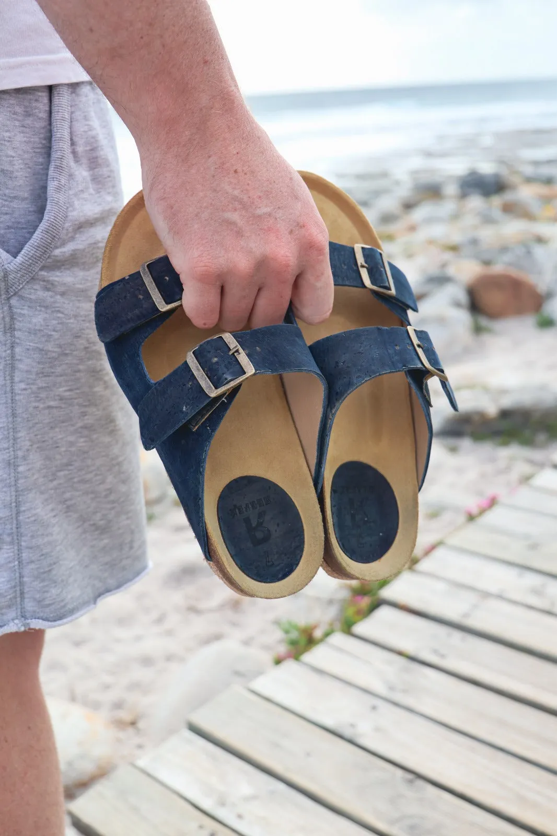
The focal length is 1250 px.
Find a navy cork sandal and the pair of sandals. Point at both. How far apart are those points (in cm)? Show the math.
Navy cork sandal: pixel (370, 399), depth: about 80.6 cm
Pair of sandals: pixel (279, 409), depth: about 77.2 cm
Offset in the image plane: about 5.9 cm
Depth offset = 80.6 - 77.2 = 3.4 cm
Total distance = sqrt(offset in the image plane^2 + depth offset^2) = sqrt(5.9^2 + 3.4^2) = 6.8 cm
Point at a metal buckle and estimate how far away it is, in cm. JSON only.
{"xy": [231, 383], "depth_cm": 66.9}
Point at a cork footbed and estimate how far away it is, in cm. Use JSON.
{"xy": [366, 405], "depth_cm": 80.4}
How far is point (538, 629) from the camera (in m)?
1.04
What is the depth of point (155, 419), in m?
0.68
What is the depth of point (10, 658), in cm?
67.4
